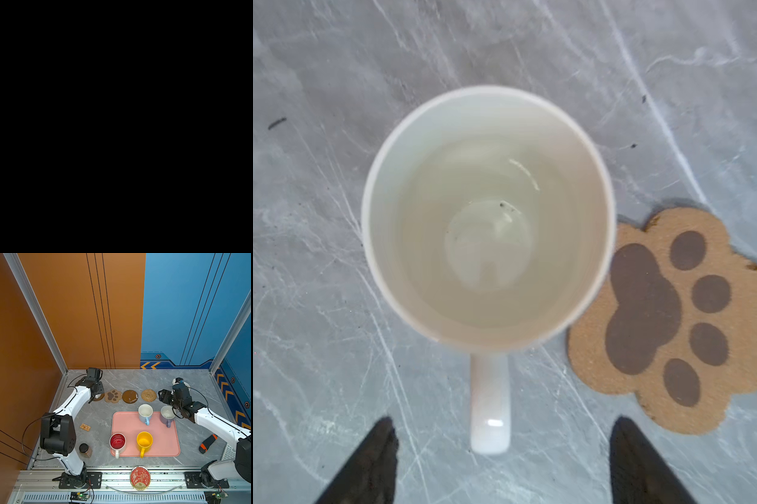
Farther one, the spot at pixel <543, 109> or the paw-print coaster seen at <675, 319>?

the paw-print coaster seen at <675, 319>

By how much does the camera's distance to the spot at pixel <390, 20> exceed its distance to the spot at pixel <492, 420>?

118 mm

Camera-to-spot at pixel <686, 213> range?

244 mm

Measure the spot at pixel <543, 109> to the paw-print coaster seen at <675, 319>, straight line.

156 mm

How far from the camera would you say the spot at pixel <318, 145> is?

246 mm

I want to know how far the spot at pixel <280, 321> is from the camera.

236 mm

